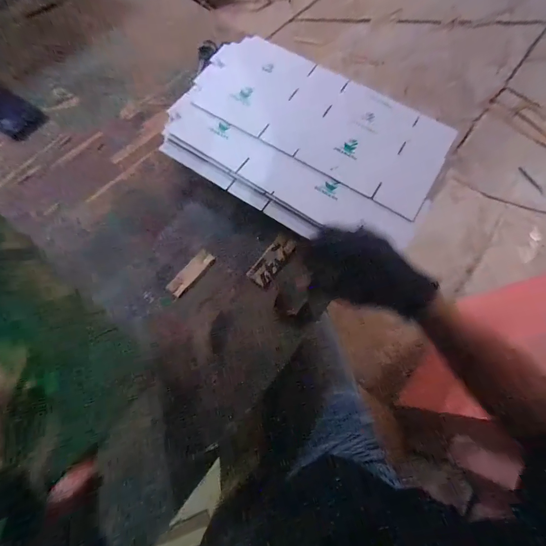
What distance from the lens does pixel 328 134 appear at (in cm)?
52.6

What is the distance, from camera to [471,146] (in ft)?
4.646

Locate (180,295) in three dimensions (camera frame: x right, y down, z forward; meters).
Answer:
(-0.151, 0.037, 0.486)

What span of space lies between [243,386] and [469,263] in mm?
1000

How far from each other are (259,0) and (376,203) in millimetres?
1841

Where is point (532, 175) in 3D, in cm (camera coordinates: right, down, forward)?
(115.2, -43.4, 132.3)

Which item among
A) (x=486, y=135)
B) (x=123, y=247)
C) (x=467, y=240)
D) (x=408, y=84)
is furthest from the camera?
(x=408, y=84)

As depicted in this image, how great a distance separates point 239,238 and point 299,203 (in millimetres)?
125

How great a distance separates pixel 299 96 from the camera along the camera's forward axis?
0.550 meters

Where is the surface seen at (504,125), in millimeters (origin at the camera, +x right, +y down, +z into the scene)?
(1021, -652, 1312)

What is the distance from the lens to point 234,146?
51.2 centimetres

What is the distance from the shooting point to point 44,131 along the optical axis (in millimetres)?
594

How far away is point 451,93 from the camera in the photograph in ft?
5.455

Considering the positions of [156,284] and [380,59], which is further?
[380,59]

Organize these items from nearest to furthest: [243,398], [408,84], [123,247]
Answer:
1. [243,398]
2. [123,247]
3. [408,84]

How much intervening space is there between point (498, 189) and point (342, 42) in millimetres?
1159

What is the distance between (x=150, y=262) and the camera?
50.9cm

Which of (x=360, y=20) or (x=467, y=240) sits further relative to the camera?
(x=360, y=20)

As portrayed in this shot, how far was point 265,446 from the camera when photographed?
44.2 centimetres

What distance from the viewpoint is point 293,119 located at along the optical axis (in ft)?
1.742

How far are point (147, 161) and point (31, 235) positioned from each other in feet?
0.771

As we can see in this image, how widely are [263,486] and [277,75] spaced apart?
0.692 m

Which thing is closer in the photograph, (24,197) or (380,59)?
(24,197)
